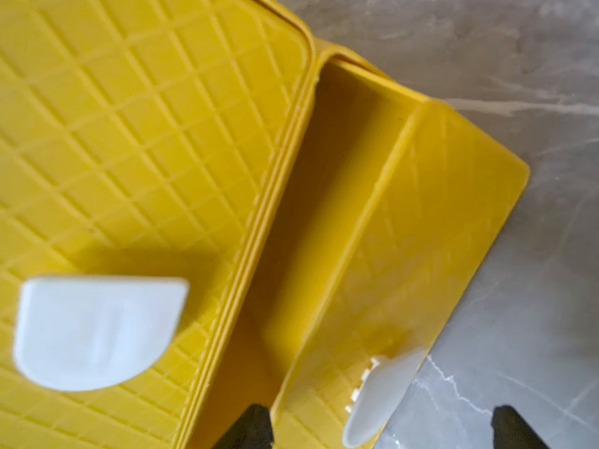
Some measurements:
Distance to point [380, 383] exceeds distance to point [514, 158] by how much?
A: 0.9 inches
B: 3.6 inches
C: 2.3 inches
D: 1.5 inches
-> A: 0.9 inches
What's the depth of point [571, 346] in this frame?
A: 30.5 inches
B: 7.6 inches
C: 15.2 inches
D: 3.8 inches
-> D: 3.8 inches
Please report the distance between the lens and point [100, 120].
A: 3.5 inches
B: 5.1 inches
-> A: 3.5 inches
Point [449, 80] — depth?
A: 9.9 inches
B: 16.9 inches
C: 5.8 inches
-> C: 5.8 inches
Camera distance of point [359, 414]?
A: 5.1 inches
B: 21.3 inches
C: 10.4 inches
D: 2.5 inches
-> A: 5.1 inches
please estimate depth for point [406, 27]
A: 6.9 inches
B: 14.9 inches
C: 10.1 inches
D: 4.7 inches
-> A: 6.9 inches
